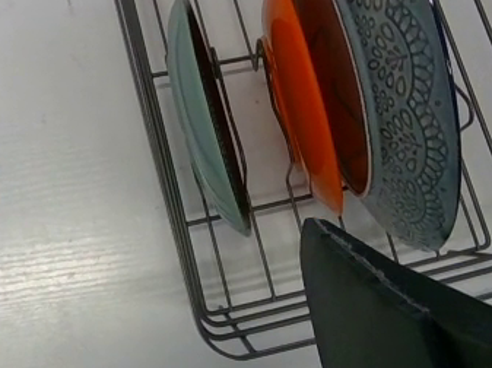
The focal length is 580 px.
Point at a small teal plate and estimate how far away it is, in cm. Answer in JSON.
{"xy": [202, 121], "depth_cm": 28.4}
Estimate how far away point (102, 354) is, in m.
0.380
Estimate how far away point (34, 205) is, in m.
0.401
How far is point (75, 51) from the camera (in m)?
0.431
